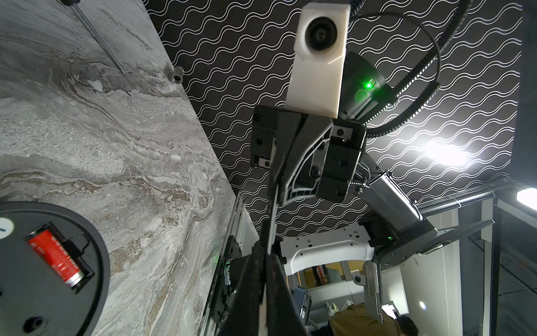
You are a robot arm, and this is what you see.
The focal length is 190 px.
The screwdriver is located 43.6 cm from the end effector's fingertips.
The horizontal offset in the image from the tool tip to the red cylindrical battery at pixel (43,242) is 16.6 cm to the left.
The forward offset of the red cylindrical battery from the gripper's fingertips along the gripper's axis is 3.7 cm.
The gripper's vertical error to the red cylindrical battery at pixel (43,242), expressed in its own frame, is 2.8 cm down.
